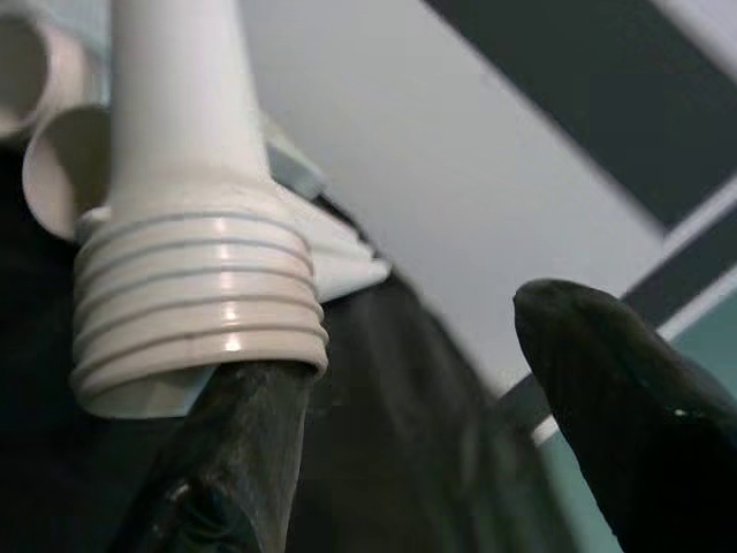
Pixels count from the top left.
The estimated depth of the spot at pixel (628, 403) from the camera is 6.5 centimeters.
From the lens, the spot at pixel (647, 372) is about 6.3 centimeters away.
The spot at pixel (286, 339) is at a depth of 7.3 centimeters.
The camera is separated from the spot at pixel (124, 351) by 7.1 centimeters.
From where the picture was taken, the spot at pixel (171, 354) is about 6.8 centimeters away.
